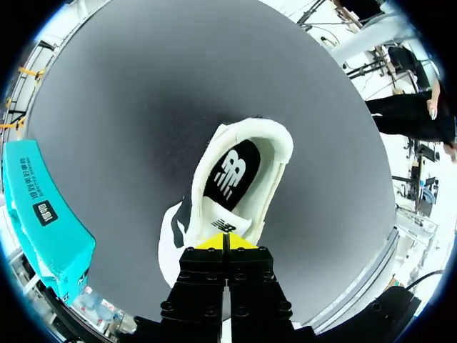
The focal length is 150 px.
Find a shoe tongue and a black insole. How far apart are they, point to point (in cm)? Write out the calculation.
Shoe tongue: at (219, 219), depth ≈ 13.9 cm
Black insole: at (232, 175), depth ≈ 18.6 cm
Difference across the image ≈ 4.4 cm
Depth difference = 18.6 - 13.9 = 4.7 cm
Straight-line distance = sqrt(difference across the image^2 + depth difference^2) = sqrt(4.4^2 + 4.7^2) = 6.4 cm
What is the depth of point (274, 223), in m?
0.252
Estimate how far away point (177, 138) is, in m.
0.213
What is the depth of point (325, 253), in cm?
28.8
